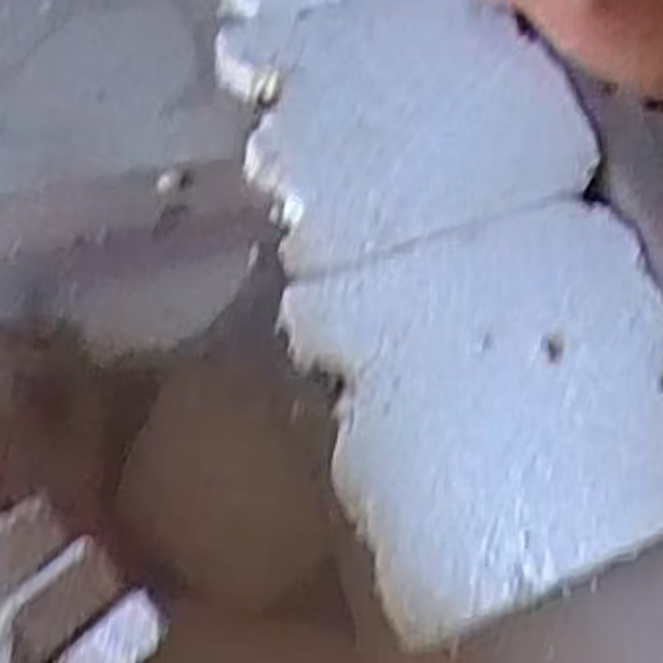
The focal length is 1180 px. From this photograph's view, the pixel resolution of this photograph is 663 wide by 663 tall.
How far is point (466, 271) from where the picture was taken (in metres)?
0.348

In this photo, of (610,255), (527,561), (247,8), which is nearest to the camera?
(527,561)

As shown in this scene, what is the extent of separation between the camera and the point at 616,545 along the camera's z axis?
1.016 feet

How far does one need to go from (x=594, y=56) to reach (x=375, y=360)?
126 millimetres

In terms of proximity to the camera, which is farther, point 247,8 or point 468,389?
point 247,8

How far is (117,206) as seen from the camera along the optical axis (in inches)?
14.70

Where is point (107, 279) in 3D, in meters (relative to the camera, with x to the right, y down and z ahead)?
(-0.070, -0.017, 0.375)

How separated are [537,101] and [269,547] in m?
0.165

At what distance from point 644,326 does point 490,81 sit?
101 mm

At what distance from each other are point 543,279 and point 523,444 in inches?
2.11

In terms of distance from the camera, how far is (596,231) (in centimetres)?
35.4

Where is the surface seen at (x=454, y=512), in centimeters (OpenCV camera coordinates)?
(3.3, 4.8, 31.5)

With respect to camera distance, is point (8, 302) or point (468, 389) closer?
point (468, 389)

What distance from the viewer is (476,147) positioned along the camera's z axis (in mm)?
368

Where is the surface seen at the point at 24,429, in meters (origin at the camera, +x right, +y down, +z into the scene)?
(-0.094, 0.030, 0.366)

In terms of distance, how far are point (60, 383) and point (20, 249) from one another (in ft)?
0.142

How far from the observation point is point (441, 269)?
1.147ft

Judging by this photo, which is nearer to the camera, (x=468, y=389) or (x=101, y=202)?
(x=468, y=389)

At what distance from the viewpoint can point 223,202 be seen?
1.234ft

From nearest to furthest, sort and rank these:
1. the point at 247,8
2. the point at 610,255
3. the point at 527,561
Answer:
1. the point at 527,561
2. the point at 610,255
3. the point at 247,8

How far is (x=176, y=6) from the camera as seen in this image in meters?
0.501

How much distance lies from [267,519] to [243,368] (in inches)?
1.89

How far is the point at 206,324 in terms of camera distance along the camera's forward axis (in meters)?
0.375
